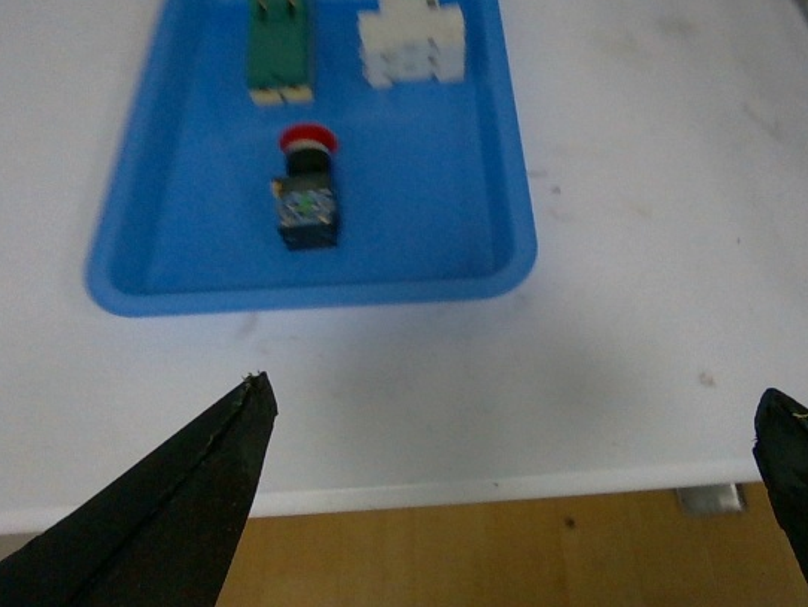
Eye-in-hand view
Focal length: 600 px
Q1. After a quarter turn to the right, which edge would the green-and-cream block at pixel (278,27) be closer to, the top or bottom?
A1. Top

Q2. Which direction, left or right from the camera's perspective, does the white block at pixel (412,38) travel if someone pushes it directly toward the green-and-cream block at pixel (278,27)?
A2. Left

